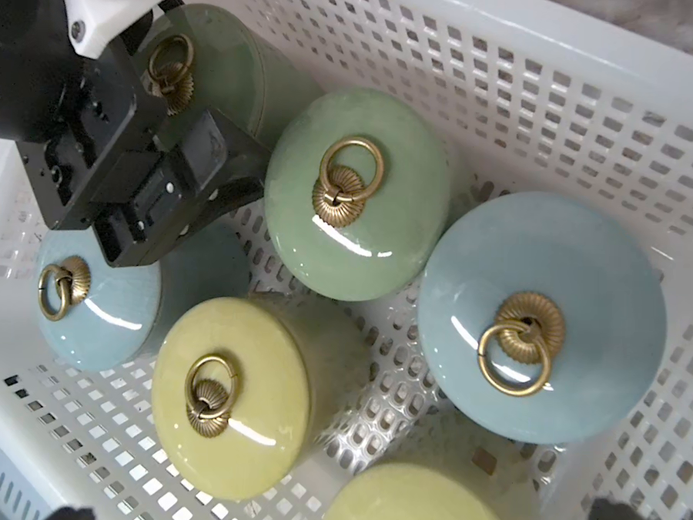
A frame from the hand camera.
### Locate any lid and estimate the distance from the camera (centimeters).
(234,64), 22 cm

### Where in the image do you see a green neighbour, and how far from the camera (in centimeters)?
(356,192), 19 cm

